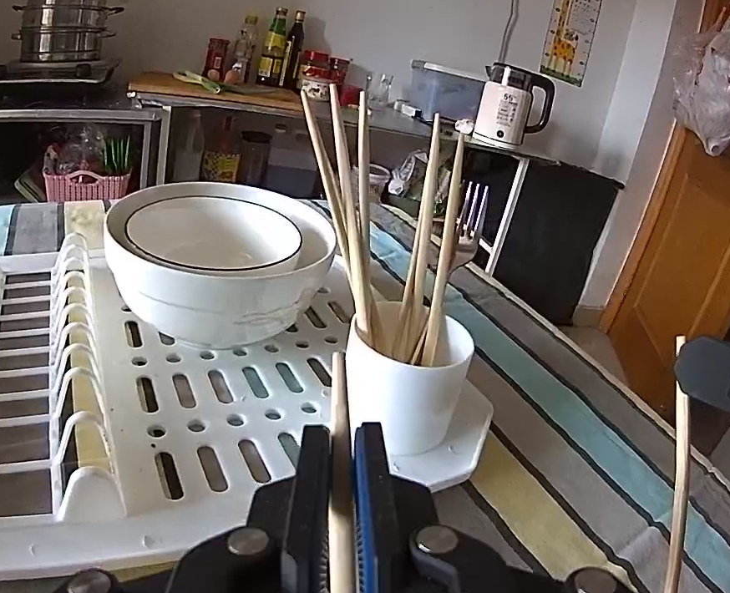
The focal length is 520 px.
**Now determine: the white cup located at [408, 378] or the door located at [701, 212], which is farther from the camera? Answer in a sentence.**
Comparing the door located at [701, 212] and the white cup located at [408, 378], the more distant object is the door.

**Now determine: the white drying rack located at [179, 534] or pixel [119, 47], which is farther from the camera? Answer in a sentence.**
Comparing pixel [119, 47] and the white drying rack located at [179, 534], the more distant object is pixel [119, 47].

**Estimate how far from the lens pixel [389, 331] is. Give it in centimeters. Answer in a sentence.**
Relative to the camera, pixel [389, 331] sits at a depth of 29.3 centimeters.

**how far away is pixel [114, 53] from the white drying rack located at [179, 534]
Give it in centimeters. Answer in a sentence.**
In the real scene, the white drying rack located at [179, 534] and pixel [114, 53] are separated by 155.6 centimeters, point to point.

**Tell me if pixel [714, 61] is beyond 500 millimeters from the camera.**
Yep.

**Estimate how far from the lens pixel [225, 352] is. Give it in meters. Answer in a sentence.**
Seen from the camera, pixel [225, 352] lies at a depth of 0.328 meters.

